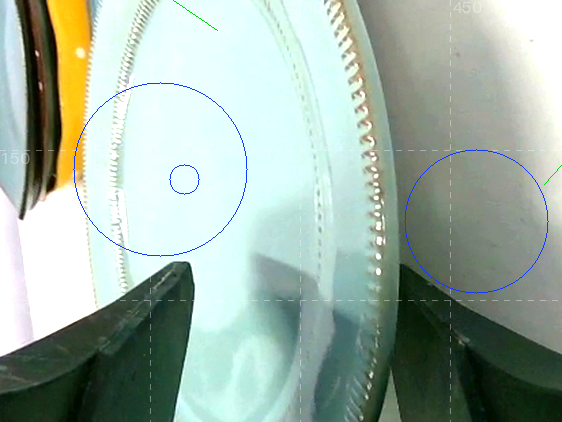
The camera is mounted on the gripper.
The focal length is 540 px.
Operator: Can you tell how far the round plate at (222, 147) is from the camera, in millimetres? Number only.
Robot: 186
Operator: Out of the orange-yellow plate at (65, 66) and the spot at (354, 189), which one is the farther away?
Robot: orange-yellow plate at (65, 66)
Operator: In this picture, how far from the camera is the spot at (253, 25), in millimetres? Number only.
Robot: 154
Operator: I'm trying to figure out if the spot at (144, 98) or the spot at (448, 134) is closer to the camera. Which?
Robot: spot at (448, 134)
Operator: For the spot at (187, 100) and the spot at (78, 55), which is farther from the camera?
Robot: spot at (78, 55)
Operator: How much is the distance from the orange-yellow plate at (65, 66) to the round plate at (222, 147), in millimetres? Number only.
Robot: 171
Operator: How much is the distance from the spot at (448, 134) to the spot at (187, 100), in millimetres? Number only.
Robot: 102
